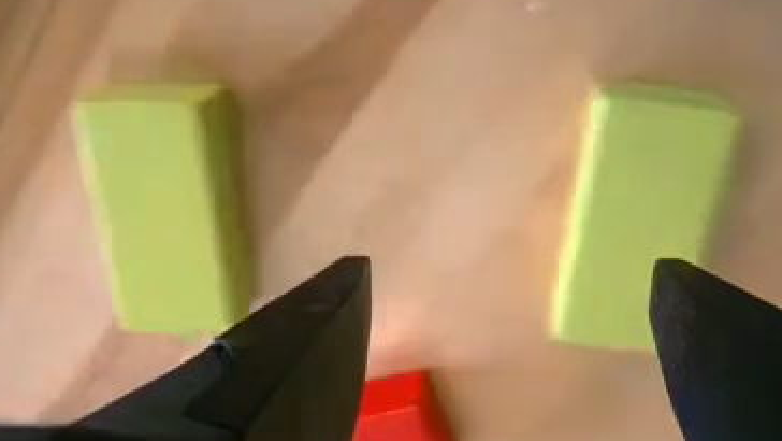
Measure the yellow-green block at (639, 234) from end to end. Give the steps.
True span ≈ 6.1 cm
Opposite edges: (616, 347), (670, 88)
Span in the image = sqrt((670 - 616)^2 + (347 - 88)^2) = 265 px
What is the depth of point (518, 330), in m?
0.179
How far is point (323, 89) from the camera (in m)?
0.158
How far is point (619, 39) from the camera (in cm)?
14.9
